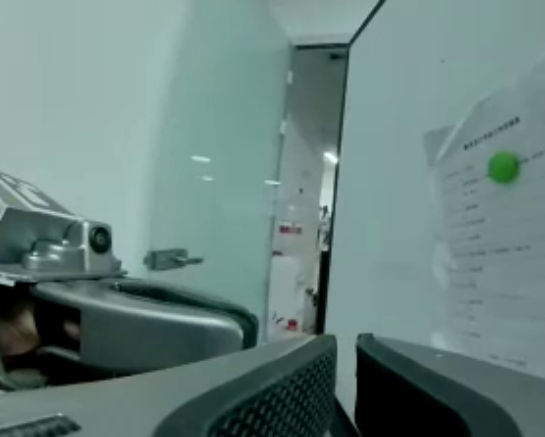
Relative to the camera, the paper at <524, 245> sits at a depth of 18.5 cm.
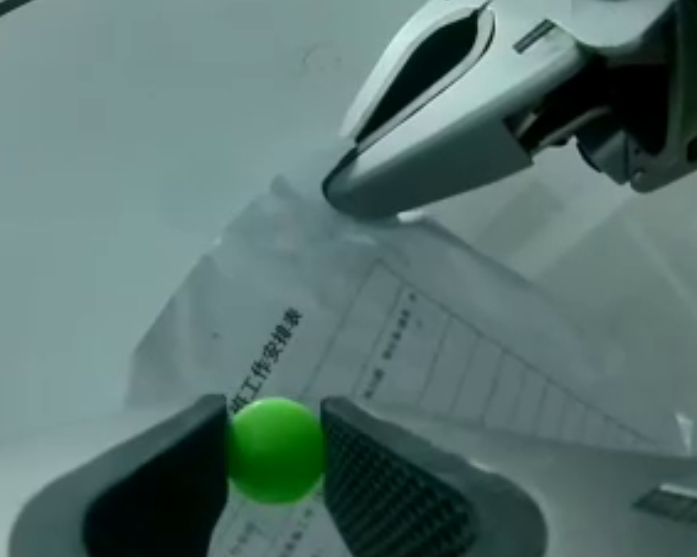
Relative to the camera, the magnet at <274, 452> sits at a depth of 10.6 cm.
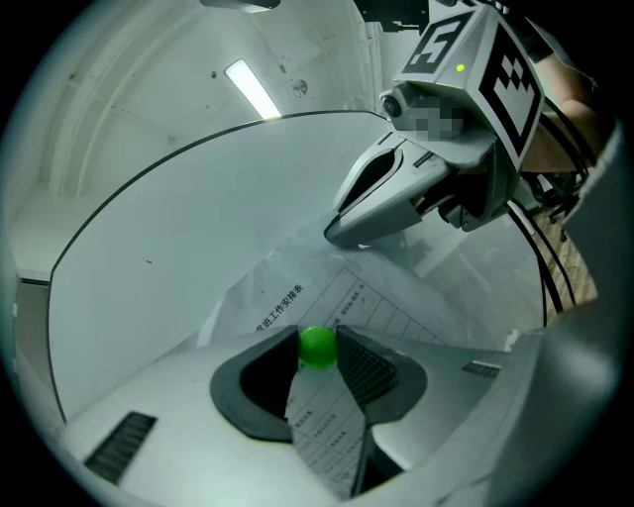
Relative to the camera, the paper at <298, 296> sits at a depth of 11.4 cm.
